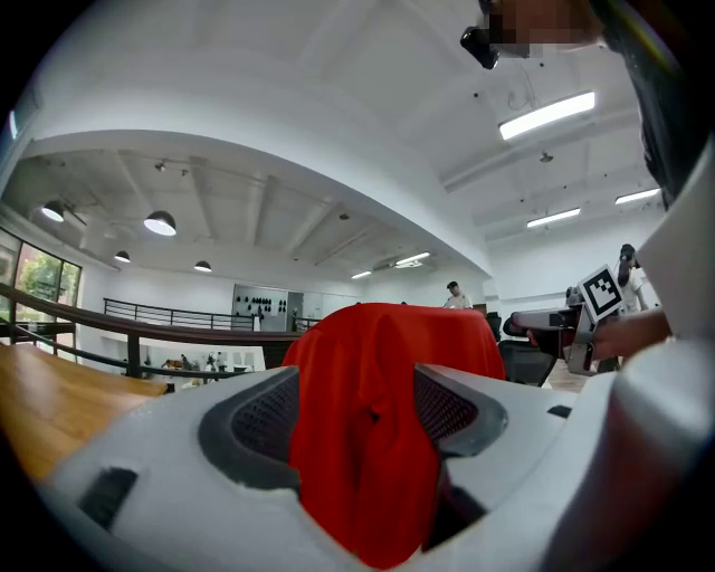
Input: is the surface at (301, 154) more distant from the lens than the surface at (256, 145)
Reply YES or NO.
Output: YES.
Input: Could you estimate how far the surface at (359, 168) is from the camera in meters?
Output: 1.50
Input: Which sits further from the lens, the surface at (483, 202) or the surface at (425, 286)?
Output: surface at (425, 286)
Input: If you measured from the camera, would the surface at (400, 353) or the surface at (335, 264) be closer?
Output: surface at (400, 353)
